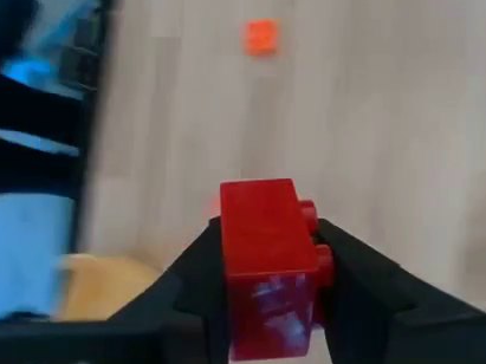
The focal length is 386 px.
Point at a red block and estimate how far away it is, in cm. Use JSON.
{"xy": [267, 261], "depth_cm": 8.2}
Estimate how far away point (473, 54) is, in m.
0.373
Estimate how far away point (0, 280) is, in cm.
166.2
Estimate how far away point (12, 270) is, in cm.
164.7
